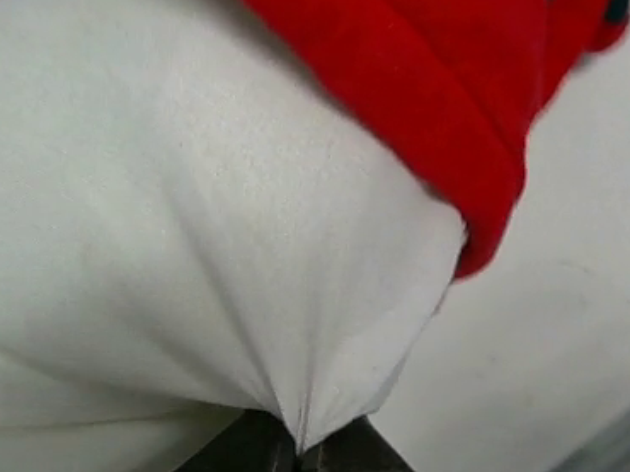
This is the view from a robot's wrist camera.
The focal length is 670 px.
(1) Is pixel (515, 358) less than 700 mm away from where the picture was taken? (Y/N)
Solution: Y.
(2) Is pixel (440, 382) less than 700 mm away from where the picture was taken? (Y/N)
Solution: Y.
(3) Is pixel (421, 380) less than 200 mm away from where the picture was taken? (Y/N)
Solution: N.
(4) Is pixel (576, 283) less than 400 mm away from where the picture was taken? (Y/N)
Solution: N.
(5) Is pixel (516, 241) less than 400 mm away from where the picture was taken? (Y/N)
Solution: N.
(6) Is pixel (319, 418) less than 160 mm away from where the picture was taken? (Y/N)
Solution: Y.
